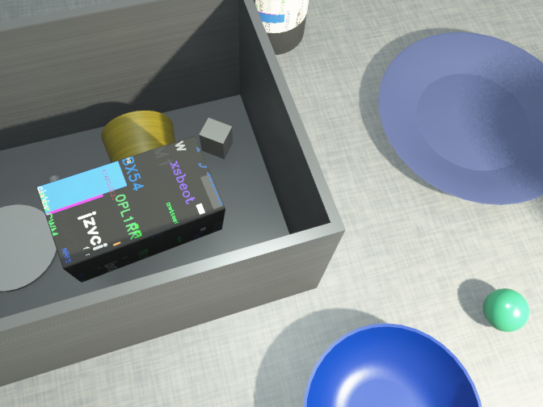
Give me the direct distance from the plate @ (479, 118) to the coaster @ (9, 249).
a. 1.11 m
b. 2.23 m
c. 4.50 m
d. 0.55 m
d.
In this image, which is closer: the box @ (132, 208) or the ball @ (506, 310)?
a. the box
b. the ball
a.
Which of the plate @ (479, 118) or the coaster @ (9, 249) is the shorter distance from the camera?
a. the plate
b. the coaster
b.
